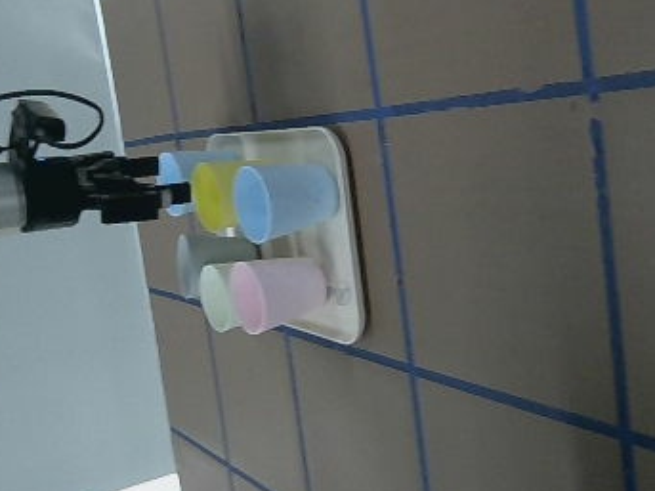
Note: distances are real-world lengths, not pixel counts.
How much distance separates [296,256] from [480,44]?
37.1 centimetres

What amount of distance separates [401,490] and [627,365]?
0.344m

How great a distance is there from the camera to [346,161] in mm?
856

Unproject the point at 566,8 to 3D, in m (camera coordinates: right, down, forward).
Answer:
(0.156, -0.156, 0.597)

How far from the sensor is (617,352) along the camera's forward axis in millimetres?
621

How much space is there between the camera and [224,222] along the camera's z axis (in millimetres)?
916

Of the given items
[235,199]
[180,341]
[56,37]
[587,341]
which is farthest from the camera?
[56,37]

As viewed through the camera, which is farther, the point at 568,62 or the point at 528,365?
the point at 528,365

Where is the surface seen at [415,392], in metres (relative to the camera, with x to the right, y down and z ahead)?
(0.081, 0.136, 0.838)

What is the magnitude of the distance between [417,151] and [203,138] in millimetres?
443

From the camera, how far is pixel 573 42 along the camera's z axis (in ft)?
1.963

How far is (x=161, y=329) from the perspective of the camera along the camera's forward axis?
141.5 centimetres

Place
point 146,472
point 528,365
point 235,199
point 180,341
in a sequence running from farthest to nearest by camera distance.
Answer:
point 146,472, point 180,341, point 235,199, point 528,365

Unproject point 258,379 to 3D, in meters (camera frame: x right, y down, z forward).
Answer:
(-0.088, 0.170, 1.131)

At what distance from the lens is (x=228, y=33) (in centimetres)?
101.8

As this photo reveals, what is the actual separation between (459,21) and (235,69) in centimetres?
39.1

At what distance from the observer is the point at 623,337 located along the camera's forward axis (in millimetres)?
613

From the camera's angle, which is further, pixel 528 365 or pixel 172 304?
pixel 172 304

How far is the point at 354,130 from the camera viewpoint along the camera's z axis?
0.836 m

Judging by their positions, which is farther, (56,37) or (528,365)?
(56,37)

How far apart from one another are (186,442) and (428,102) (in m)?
0.861

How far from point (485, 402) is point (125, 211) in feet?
1.272

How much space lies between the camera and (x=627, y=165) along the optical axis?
0.583 meters
